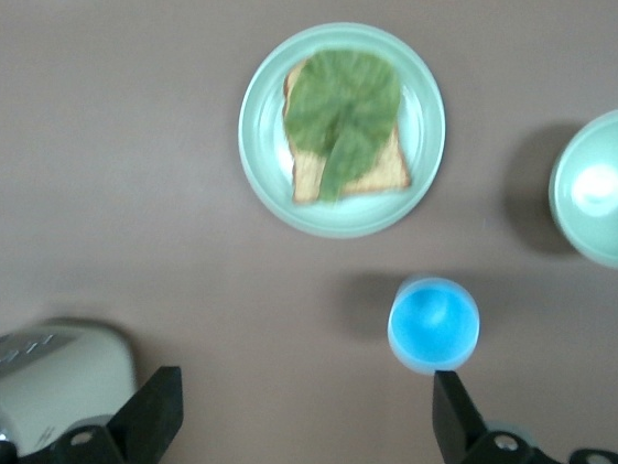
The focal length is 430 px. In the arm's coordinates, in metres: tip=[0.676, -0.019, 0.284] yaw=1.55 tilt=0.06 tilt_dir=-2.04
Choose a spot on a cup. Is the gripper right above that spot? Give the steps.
Cup: at (433, 320)
Going straight down, the gripper lands at: (341, 274)
Gap right in the image ≈ 0.094 m
Gap up in the image ≈ -0.048 m
Image right, in the arm's axes = (cos(yaw), sin(yaw)) = (cos(1.55), sin(1.55)) = (0.021, 1.000)
Image up, in the arm's axes = (-sin(yaw), cos(yaw)) = (-1.000, 0.021)
Move = gap right × image right + gap up × image up = 0.094 × (0.021, 1.000) + (-0.048) × (-1.000, 0.021) = (0.050, 0.093) m
Goal = tip + move = (0.676, -0.019) + (0.050, 0.093) = (0.726, 0.074) m
Distance to move = √(0.050² + 0.093²) = 0.106 m
Lined up (within 0.02 m)? 0.106 ≥ 0.02, so no
